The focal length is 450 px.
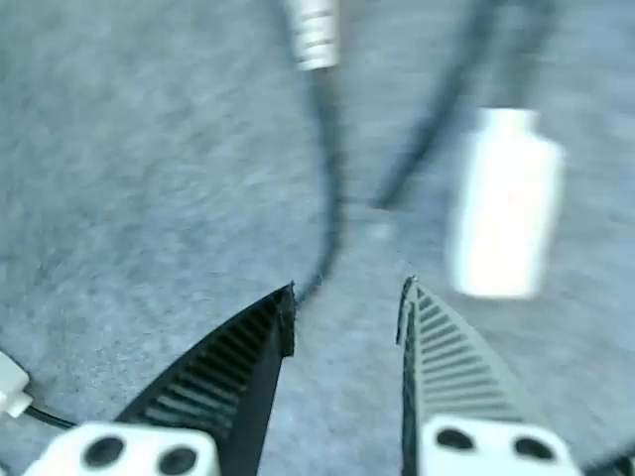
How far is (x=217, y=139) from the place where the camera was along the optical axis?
15.8 centimetres

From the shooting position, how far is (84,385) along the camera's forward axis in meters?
0.209

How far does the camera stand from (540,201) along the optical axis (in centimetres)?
15.0

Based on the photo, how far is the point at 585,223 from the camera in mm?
157

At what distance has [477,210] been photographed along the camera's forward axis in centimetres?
15.4

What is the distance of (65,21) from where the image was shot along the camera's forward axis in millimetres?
148

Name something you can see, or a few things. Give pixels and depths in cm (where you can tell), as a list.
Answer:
- cable [328, 207]
- socket block [502, 203]: 15.1 cm
- plug [312, 30]: 14.0 cm

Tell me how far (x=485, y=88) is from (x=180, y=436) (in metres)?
0.130

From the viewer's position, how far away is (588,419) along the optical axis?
7.40 inches

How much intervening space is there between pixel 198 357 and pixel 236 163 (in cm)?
8.1

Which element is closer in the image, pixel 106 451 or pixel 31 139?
pixel 106 451

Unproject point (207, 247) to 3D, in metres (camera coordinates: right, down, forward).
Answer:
(-0.042, 0.003, 0.173)

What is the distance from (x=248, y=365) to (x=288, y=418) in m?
0.114

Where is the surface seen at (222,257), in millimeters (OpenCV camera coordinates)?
(-37, 7, 174)

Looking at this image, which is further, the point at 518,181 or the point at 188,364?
the point at 518,181

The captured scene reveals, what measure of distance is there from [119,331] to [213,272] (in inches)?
2.15

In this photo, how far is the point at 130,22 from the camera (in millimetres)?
146

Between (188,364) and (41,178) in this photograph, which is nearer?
(188,364)
